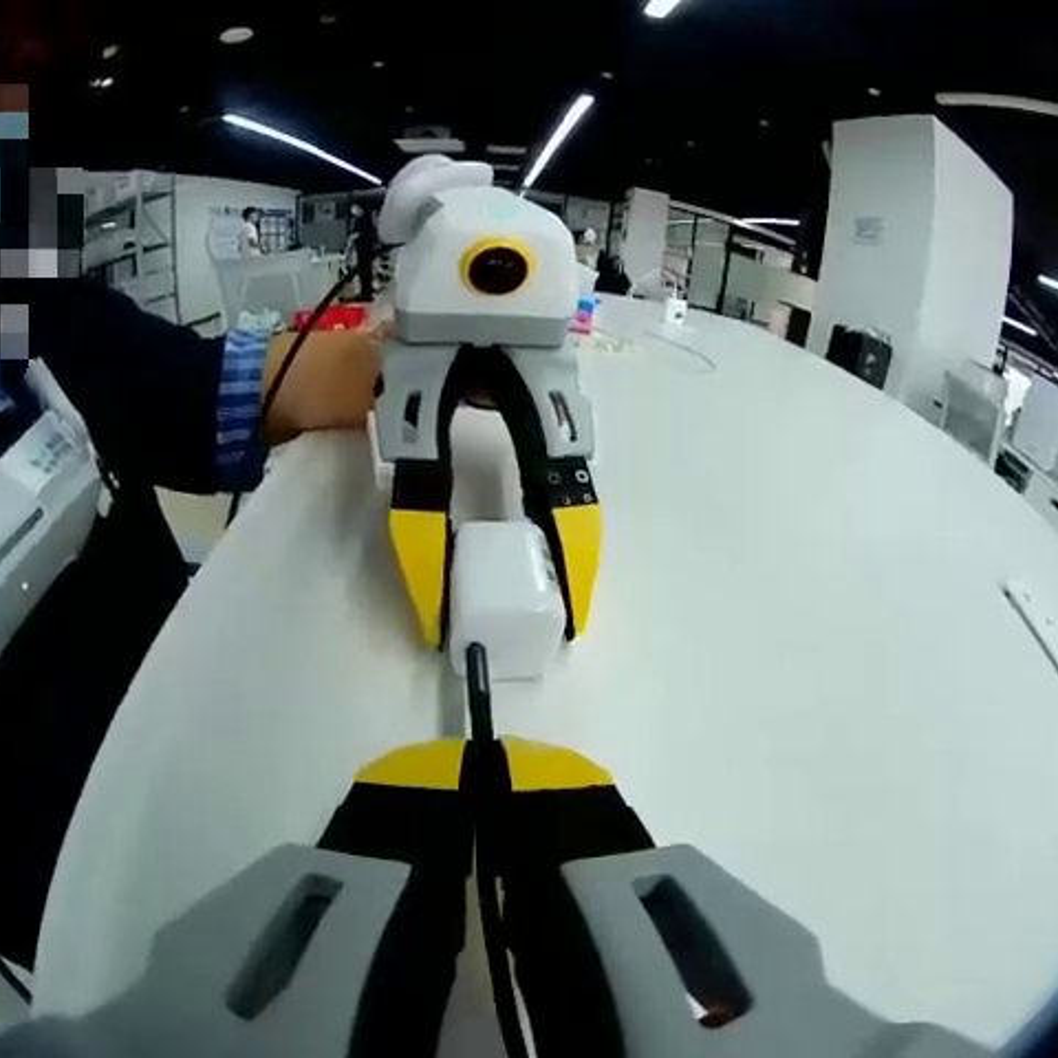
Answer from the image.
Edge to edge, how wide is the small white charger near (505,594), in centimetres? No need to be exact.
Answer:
4
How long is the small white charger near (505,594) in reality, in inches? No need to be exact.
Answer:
2
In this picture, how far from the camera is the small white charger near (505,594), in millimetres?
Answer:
146
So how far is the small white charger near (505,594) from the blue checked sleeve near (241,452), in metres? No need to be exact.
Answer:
0.26
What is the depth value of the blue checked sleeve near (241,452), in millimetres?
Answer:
310
